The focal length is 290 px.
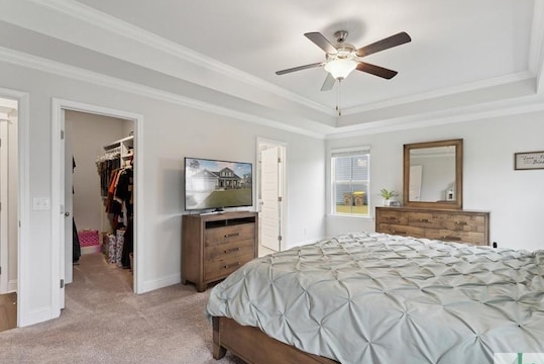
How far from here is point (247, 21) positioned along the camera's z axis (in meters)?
2.41

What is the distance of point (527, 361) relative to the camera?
103cm

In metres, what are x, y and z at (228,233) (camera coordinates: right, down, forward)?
(-0.55, 0.64, 3.74)

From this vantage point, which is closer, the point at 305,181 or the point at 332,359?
the point at 332,359

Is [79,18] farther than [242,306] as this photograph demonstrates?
Yes

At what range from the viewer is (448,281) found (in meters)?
1.64

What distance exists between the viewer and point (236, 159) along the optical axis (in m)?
4.40

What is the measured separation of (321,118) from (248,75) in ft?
5.79

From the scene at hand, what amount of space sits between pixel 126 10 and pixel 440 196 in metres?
4.63

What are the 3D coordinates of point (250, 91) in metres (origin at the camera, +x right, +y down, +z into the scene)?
(-0.26, -1.12, 3.66)

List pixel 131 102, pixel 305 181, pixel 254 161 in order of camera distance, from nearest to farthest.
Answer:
pixel 131 102
pixel 254 161
pixel 305 181

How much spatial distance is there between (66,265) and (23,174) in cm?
150

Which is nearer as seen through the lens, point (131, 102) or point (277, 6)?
point (277, 6)

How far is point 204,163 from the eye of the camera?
3.71m

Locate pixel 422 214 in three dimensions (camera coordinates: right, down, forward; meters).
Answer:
(2.25, 0.49, 4.40)

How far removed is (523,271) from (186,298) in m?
2.94

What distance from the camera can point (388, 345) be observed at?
129 cm

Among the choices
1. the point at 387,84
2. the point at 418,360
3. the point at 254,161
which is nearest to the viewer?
the point at 418,360

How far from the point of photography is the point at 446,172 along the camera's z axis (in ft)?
14.9

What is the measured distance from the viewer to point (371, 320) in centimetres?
137

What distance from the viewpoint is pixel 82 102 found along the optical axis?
2.90 meters

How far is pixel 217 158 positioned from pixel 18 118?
214 centimetres

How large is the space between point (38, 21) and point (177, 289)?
2.82 meters
